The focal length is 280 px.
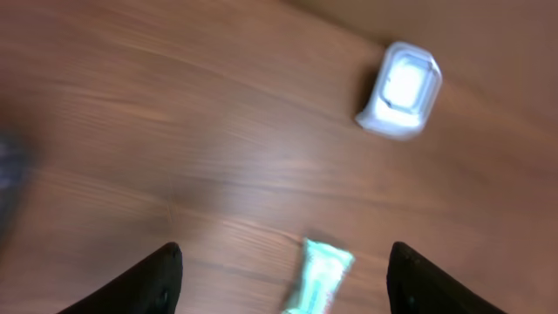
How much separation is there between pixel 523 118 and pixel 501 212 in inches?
8.42

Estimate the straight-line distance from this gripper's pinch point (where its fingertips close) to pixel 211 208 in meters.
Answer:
0.354

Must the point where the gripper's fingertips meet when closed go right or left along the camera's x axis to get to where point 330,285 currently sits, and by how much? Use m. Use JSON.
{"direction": "right", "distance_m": 0.080}

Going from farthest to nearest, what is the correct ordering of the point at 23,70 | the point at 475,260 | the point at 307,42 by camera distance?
the point at 475,260, the point at 307,42, the point at 23,70

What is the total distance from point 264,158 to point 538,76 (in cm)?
65.1

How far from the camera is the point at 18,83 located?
0.383 meters

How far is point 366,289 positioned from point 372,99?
0.319 meters

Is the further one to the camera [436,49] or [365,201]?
[436,49]

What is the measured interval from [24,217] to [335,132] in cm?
46.8

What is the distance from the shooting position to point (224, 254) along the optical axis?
1.411 ft

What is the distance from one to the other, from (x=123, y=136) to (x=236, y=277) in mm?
269

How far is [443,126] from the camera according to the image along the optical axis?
55.2cm

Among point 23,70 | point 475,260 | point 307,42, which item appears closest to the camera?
point 23,70

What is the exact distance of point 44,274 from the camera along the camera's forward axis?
1.219ft

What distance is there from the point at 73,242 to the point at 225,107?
28.4cm

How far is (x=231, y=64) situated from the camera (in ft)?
1.506

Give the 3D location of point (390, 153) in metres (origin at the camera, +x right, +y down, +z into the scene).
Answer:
(0.200, -0.007, 0.517)

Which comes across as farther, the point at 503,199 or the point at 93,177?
the point at 503,199

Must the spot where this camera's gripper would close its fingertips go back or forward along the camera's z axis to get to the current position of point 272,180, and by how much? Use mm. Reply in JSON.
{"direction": "forward", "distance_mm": 363}

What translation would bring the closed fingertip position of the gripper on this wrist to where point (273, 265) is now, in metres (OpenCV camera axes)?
(-0.010, 0.136, 0.351)

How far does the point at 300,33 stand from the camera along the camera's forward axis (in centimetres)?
49.4

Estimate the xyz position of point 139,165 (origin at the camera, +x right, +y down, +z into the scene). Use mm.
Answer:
(-206, 11, 411)

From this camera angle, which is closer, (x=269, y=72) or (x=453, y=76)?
(x=269, y=72)

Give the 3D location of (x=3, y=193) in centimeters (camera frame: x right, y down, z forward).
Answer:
(-32.5, 4.1, 32.9)

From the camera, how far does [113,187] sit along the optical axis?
40.1cm

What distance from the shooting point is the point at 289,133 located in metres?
0.472

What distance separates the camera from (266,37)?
18.82 inches
